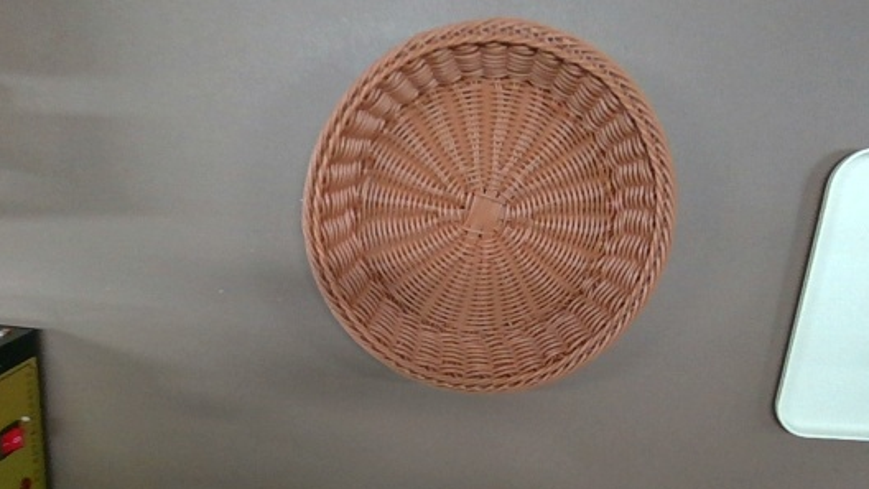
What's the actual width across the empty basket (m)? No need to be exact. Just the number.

0.29

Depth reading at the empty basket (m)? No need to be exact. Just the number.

0.55

